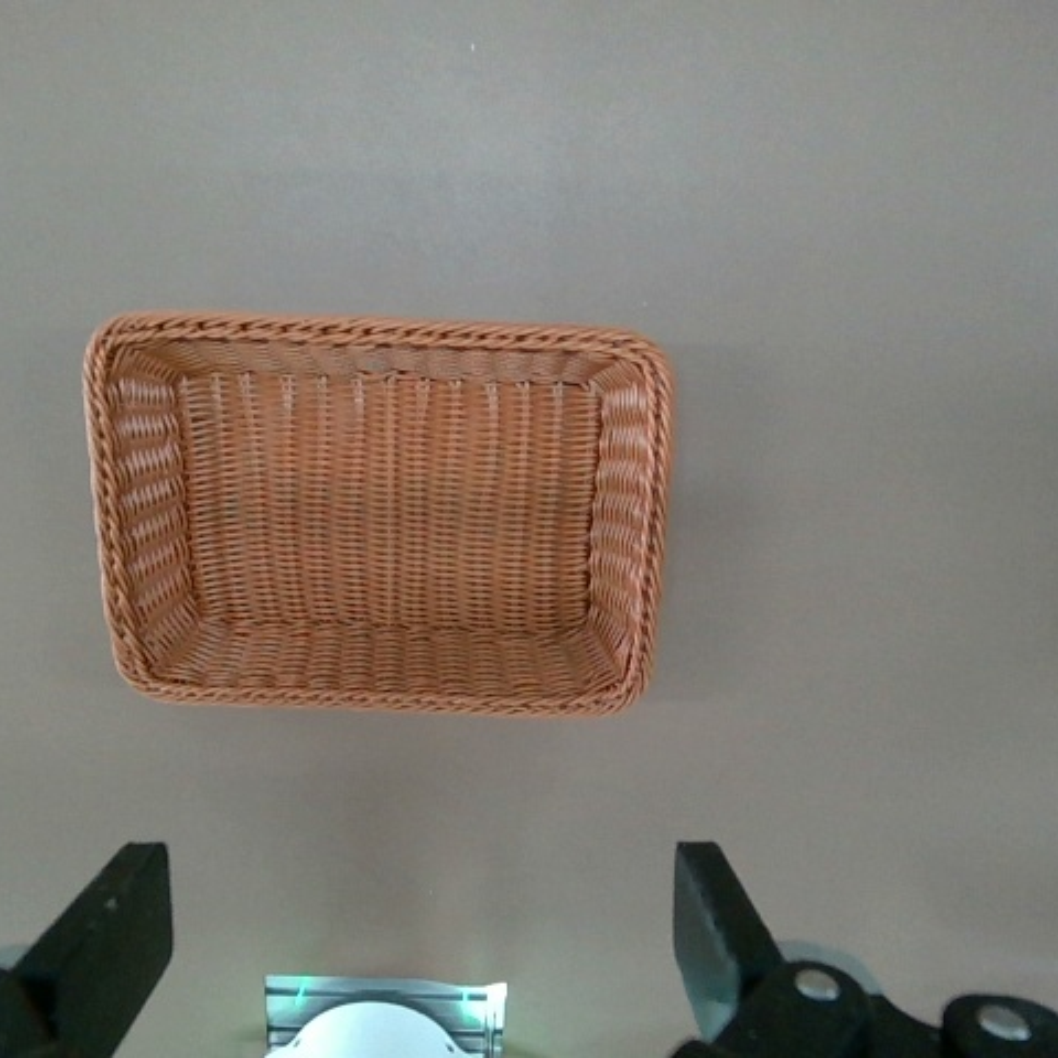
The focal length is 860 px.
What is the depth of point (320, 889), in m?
0.644
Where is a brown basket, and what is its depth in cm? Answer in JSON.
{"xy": [355, 512], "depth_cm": 56.1}
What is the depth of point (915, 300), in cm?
52.8
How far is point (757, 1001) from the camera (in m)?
0.103
